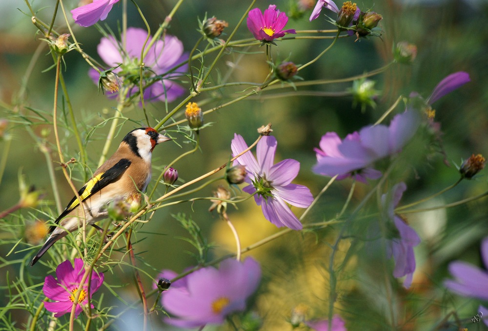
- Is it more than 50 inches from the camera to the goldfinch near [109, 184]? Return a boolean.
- false
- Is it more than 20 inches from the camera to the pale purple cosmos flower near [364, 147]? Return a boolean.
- false
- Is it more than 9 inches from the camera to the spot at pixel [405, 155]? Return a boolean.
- true
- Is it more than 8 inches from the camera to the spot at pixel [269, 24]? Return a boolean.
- true
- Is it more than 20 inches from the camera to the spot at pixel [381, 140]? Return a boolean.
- false
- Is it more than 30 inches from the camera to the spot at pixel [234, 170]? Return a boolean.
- false
